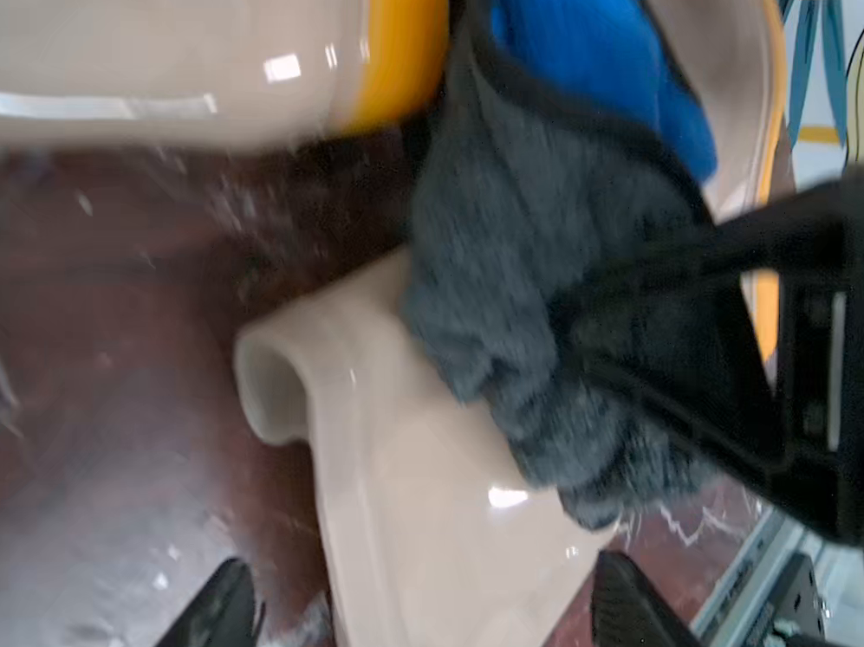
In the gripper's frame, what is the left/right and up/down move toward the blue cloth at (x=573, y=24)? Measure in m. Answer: The gripper should go 0.035 m right and 0.070 m up.
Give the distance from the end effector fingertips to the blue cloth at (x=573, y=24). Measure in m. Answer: Looks like 0.113 m.
